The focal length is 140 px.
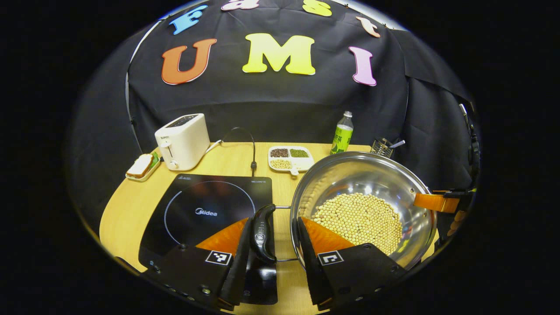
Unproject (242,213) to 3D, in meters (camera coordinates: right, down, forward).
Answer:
(-0.068, 0.114, 0.236)

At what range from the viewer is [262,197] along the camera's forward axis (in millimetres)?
282

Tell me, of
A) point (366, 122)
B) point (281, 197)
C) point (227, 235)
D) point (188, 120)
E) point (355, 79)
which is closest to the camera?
point (227, 235)

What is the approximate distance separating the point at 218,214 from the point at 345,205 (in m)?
0.235

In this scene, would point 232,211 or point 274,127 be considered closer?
point 232,211

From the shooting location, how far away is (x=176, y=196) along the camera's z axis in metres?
0.244

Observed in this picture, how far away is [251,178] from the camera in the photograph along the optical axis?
33.8cm

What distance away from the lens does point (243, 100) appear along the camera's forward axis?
0.559 metres

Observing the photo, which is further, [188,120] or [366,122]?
[366,122]

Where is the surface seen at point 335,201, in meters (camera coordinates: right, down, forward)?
(0.102, 0.085, 0.225)

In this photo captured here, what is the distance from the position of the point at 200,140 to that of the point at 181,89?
1.130ft

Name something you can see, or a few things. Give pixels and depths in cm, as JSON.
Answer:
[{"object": "induction cooktop", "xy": [205, 205], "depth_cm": 23.9}]

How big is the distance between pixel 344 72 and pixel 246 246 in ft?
2.560

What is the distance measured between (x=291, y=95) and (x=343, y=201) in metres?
0.546

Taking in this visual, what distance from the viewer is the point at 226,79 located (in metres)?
0.494

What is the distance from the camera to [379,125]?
0.611m

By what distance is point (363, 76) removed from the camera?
496mm

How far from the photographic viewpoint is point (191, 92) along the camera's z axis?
1.593ft
